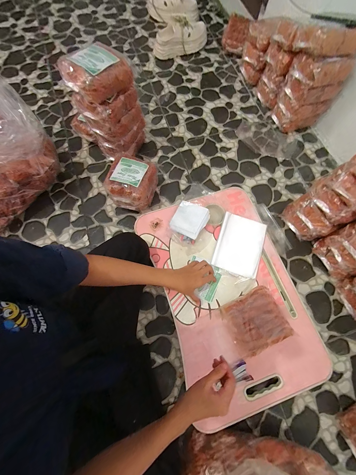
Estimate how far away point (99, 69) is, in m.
0.45
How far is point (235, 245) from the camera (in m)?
0.58
